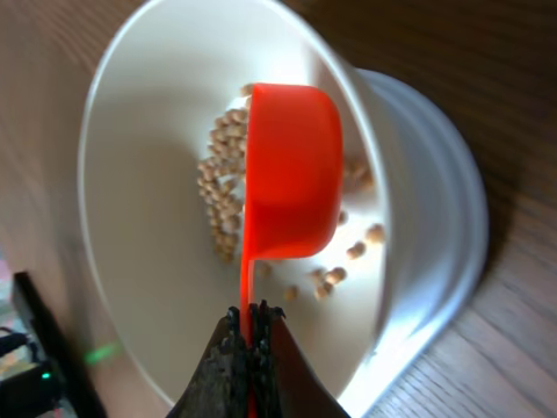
The camera depth at the point at (447, 223) is 14.9cm.
The distance of the point at (217, 266) from the point at (161, 53) is about 11.7cm.
The camera depth at the point at (11, 204) is 60.6cm.
The straight-line distance between the point at (11, 204) and the point at (223, 196) is 58.5cm.
In this photo, of the point at (359, 191) and the point at (217, 266), the one closer to the camera is the point at (359, 191).
